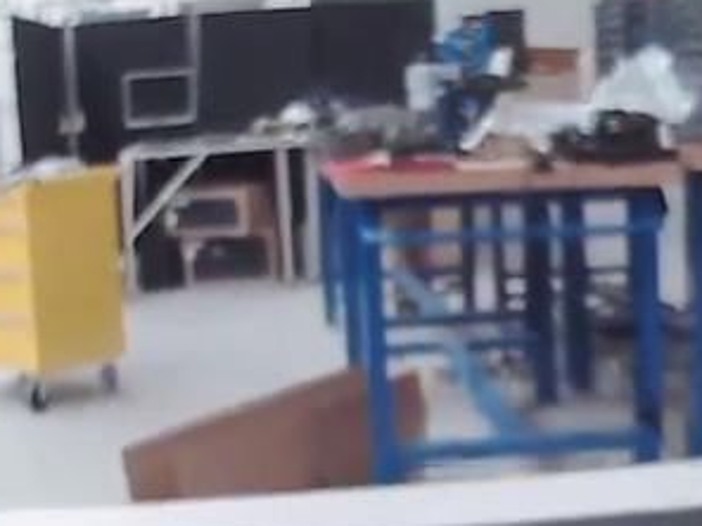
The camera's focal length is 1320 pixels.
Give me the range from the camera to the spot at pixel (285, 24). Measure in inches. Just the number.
275.0
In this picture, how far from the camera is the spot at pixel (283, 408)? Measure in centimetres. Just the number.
295.8
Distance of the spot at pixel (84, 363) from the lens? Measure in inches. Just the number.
175.5
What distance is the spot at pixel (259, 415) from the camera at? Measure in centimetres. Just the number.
291.3
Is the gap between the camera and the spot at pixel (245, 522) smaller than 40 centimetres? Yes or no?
No.
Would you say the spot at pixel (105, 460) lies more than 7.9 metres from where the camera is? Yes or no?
No.
